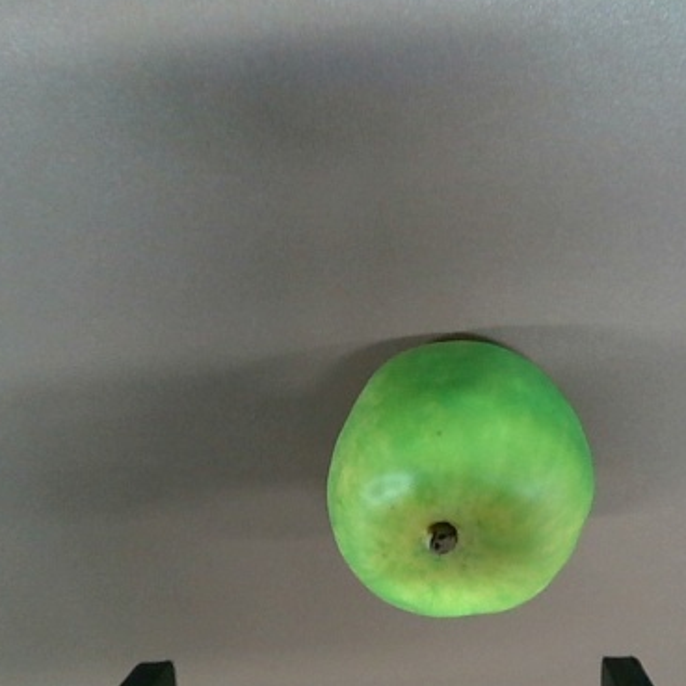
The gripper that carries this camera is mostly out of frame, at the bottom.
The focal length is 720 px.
<question>which direction should the robot hand go, and how much, to face the apple at pixel <460, 478> straight on
Report lengths in metres.</question>
<answer>Right by 0.017 m, up by 0.038 m.</answer>
<question>how far till the fingertips are even with the apple at pixel <460, 478>
Report lengths in metres.</question>
<answer>0.032 m.</answer>
